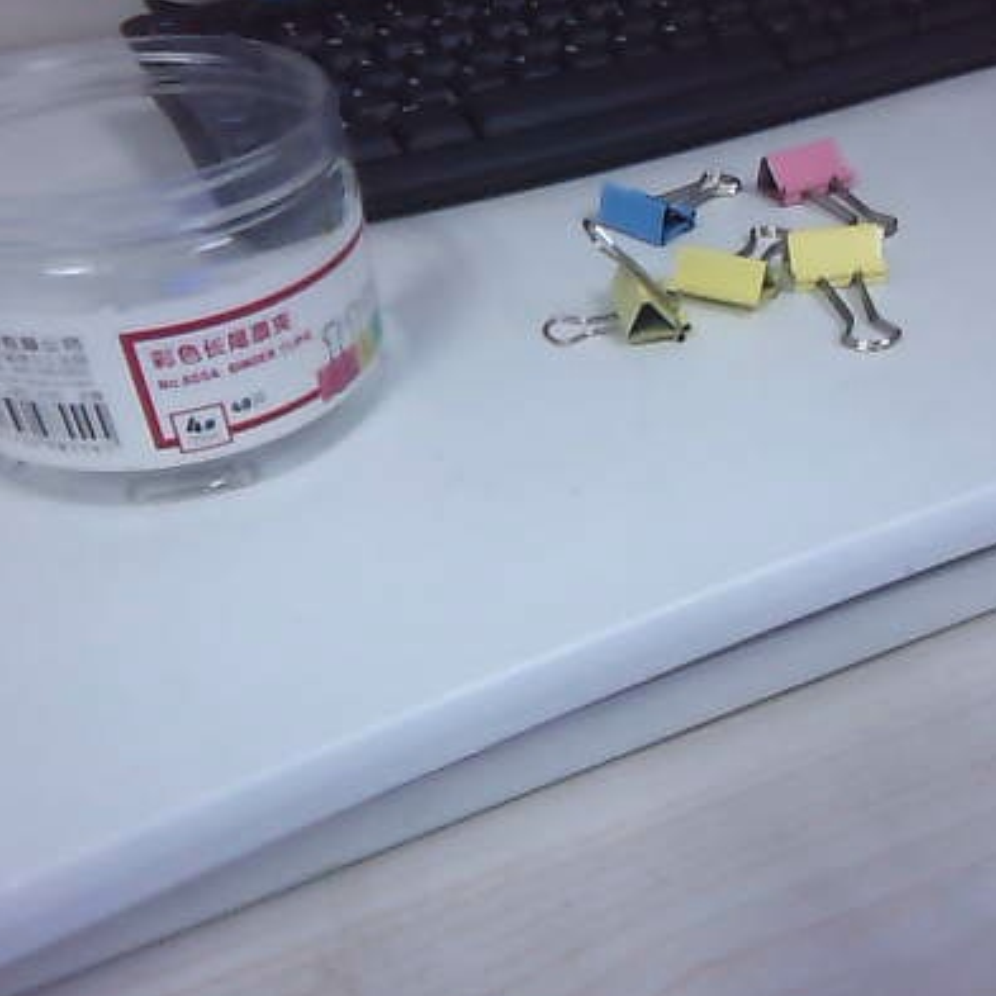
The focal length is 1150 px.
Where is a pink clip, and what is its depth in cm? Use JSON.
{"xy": [804, 171], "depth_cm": 35.7}
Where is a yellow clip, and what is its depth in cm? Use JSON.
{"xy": [845, 252], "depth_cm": 31.6}
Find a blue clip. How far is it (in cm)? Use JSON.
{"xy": [634, 214], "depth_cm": 34.2}
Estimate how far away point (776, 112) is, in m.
0.395
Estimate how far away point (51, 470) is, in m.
0.250
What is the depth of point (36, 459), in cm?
24.9
